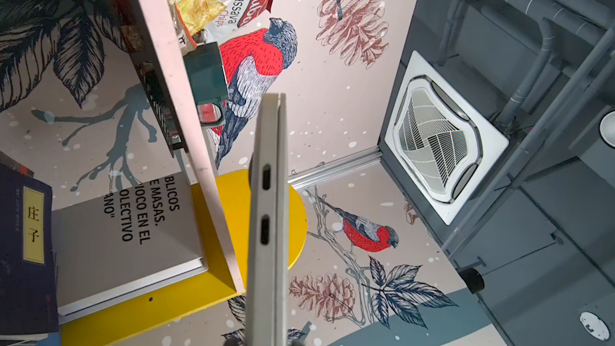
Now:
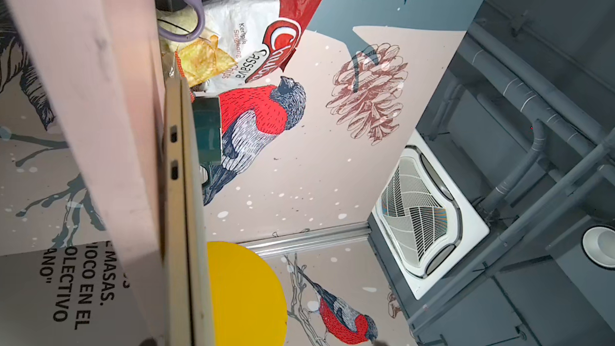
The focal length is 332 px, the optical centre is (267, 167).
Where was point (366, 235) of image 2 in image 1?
[378, 158]
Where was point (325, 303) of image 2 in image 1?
[348, 223]
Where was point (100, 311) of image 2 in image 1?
[156, 229]
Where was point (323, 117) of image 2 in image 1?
[316, 50]
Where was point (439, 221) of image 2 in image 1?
[458, 144]
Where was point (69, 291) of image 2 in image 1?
[129, 220]
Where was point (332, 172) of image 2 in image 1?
[335, 102]
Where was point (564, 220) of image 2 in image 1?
[584, 116]
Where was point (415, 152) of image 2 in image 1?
[425, 81]
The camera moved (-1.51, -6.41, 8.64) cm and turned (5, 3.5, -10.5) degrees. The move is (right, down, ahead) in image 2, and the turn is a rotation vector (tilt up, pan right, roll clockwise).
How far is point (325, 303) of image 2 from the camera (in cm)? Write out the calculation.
Match in image 1: (348, 223)
Lens distortion: small, but non-square pixels can throw off triangulation
Depth by eye ≈ 86.1 cm
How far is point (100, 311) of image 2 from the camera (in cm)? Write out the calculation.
Match in image 1: (156, 229)
Lens distortion: small, but non-square pixels can throw off triangulation
Depth by eye ≈ 39.4 cm
